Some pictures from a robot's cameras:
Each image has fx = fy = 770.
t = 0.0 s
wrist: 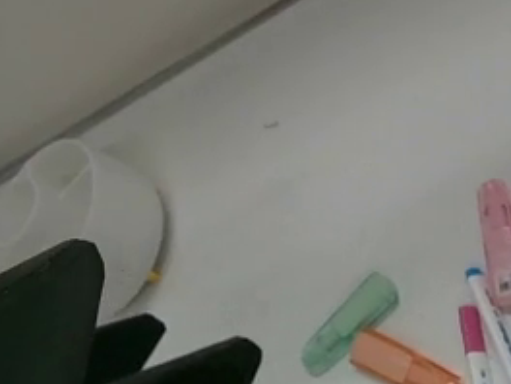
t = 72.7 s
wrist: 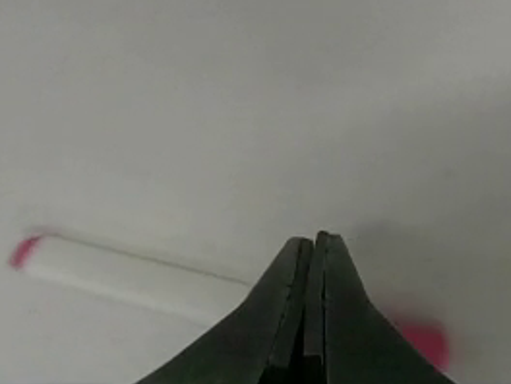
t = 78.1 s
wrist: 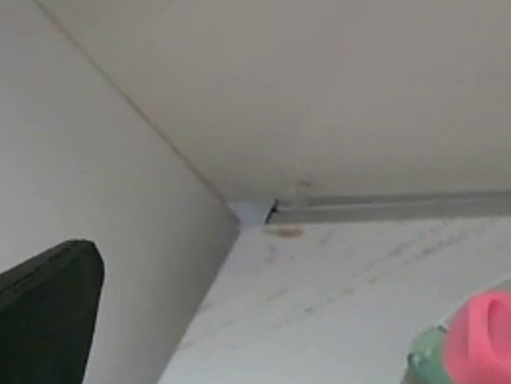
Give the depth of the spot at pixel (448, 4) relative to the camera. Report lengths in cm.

44.4

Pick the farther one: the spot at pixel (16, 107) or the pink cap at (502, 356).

spot at pixel (16, 107)

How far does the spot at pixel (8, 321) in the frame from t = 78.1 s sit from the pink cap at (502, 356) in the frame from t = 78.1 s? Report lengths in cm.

20.3

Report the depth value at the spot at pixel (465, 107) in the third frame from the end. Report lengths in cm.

53.1

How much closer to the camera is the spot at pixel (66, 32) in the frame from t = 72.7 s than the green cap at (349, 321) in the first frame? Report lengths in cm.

31.1

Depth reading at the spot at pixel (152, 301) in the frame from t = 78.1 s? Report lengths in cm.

68.8

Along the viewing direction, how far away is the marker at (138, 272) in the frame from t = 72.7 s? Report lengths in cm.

22.2

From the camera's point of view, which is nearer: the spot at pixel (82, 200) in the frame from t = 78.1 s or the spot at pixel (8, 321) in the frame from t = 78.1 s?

spot at pixel (8, 321) in the frame from t = 78.1 s

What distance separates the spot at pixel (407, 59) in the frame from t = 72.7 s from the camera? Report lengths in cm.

16.6

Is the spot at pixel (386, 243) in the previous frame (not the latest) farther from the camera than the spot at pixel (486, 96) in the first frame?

No.

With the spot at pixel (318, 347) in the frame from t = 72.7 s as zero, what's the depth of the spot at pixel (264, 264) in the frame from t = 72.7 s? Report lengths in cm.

11.0

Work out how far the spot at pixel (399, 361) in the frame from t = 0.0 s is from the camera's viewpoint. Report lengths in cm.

48.0

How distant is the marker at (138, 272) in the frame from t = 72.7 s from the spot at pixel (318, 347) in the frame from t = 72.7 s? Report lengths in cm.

13.7

